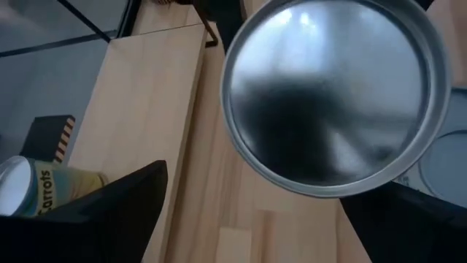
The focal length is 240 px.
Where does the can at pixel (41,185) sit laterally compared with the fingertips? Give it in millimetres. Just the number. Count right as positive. -207
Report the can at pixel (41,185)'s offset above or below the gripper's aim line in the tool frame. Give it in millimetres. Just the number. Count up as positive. -74
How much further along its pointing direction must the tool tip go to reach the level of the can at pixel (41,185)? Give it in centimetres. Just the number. 10.8
